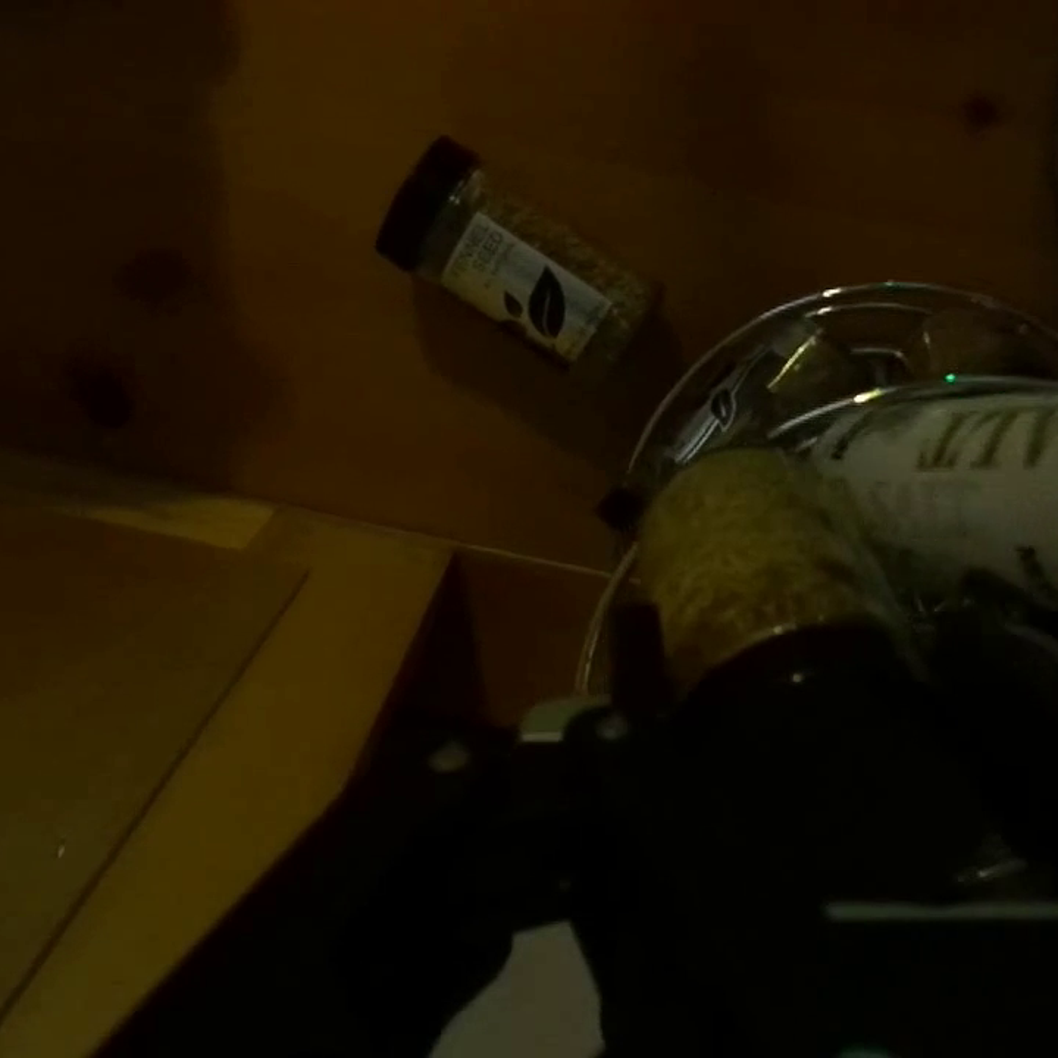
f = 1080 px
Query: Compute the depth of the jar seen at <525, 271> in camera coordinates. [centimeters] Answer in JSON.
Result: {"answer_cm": 34.8}
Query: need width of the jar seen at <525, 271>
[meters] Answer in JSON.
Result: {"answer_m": 0.037}
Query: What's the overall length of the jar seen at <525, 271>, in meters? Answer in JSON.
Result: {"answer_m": 0.089}
